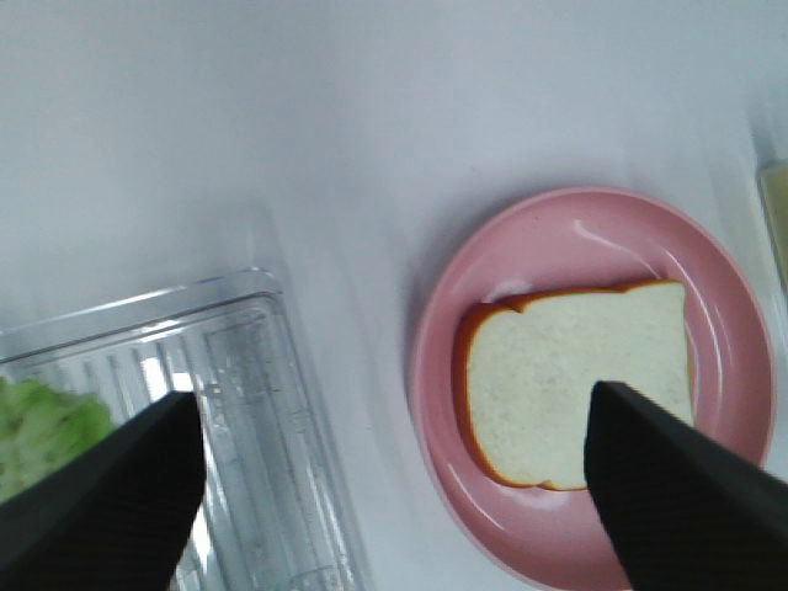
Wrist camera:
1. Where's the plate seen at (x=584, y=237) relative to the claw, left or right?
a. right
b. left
a
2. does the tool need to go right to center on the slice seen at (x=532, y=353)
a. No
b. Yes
b
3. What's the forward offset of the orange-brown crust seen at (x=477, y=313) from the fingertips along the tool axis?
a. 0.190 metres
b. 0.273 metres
a
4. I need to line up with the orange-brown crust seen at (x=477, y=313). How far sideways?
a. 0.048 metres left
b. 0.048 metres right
b
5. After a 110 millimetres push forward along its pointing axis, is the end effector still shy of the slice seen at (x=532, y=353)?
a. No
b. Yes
b
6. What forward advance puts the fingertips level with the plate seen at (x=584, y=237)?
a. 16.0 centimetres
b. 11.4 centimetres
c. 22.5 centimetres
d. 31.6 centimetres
c
